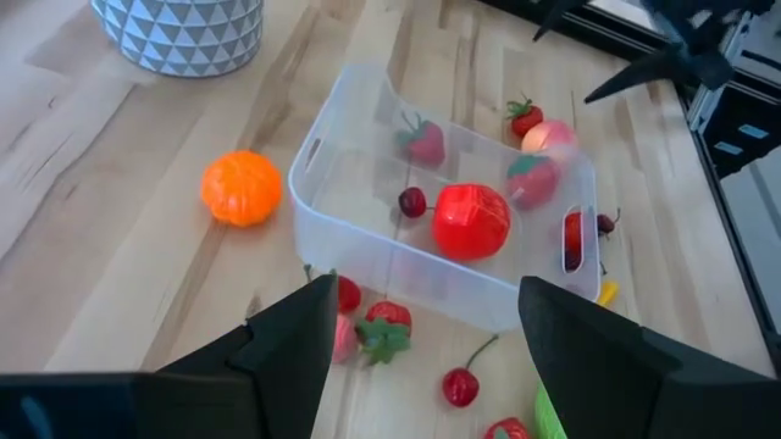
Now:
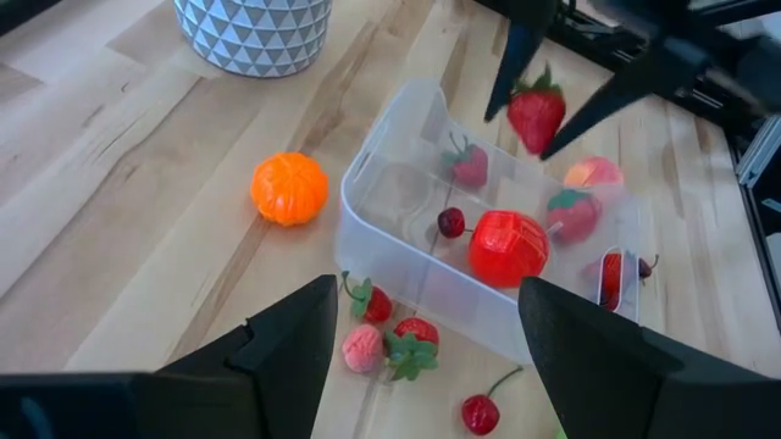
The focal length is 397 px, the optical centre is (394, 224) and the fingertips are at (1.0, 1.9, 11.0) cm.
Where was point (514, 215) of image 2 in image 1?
[473, 187]
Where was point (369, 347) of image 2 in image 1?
[343, 337]
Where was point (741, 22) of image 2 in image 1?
out of view
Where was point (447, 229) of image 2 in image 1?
[409, 210]
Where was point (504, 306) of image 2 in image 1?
[475, 281]
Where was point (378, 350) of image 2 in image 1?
[352, 338]
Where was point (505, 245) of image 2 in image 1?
[467, 218]
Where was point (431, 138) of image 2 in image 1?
[384, 120]
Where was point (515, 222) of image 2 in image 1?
[475, 194]
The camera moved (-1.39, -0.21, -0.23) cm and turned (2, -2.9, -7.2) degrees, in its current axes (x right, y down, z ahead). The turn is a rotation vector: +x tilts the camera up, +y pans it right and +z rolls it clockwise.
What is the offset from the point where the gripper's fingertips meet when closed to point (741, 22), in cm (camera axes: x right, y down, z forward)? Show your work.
Match in image 1: out of view, so can't triangulate
Depth by eye ≈ 17.8 cm
Right of the camera ≈ 15.8 cm
Down from the camera ≈ -9.2 cm
From the fingertips = (right, down, depth) - fingertips = (15.8, -9.2, 17.8) - (1.0, 1.9, 11.0) = (14.8, -11.1, 6.8) cm
Would the fingertips close on that exact spot? no
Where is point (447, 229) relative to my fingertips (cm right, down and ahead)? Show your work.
Match in image 1: (409, 210)
Lens distortion: small
Corrected for the turn = (409, 210) rotated by (-2, 2.9, 7.2) degrees = (430, 227)
Shift in x = 430 - 447 = -17 px
Pixels from centre = 430 - 394 = 36 px
Depth = (focal length × move right - pixels from centre × move ahead) / shift = (397 × (-1.39) - 36 × (-0.23)) / (-17) = (-551.83 - (-8.28)) / (-17) = -543.55 / (-17) = 32.0 cm
Right of the camera = (x - centre x) × depth / focal length = (447 - 394) × 32.0 / 397 = 4.3 cm
Down from the camera = (y - centre y) × depth / focal length = (229 - 224) × 32.0 / 397 = 0.4 cm
From the fingertips = (right, down, depth) - fingertips = (4.3, 0.4, 32.0) - (1.0, 1.9, 11.0) = (3.3, -1.5, 21.0) cm
Would the fingertips close on that exact spot? no
